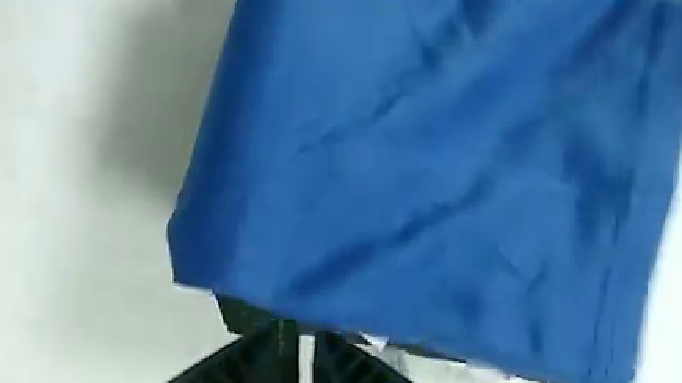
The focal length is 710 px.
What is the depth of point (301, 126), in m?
0.24
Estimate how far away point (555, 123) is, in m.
0.27
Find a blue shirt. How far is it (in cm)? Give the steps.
Location: (447, 181)
Edge pixels: (215, 74), (670, 205)
Size in the image = sqrt((670 - 215)^2 + (205 - 74)^2) = 473 px
Real size: about 18.0 cm
Depth = focal length * real size / size in the image = 710 * 18.0 / 473 = 27.0 cm
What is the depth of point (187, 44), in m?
0.30
